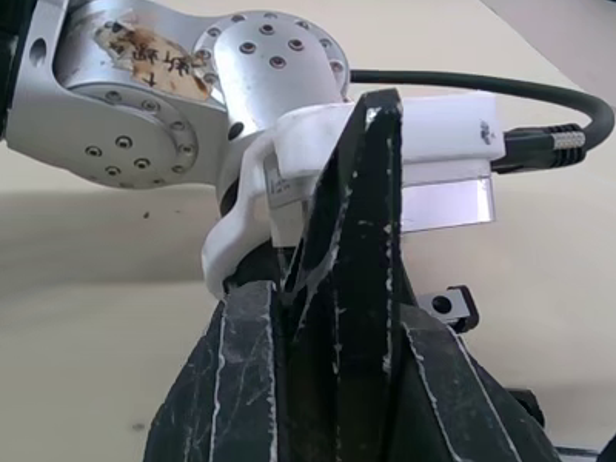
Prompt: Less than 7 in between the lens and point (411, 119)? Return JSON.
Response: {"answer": true}

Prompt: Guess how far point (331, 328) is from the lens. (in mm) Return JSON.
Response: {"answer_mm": 71}

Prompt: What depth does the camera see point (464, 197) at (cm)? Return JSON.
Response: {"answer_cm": 11.5}

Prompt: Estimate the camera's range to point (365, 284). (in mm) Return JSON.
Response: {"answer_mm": 70}

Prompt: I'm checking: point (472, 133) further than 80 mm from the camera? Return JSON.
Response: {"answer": true}

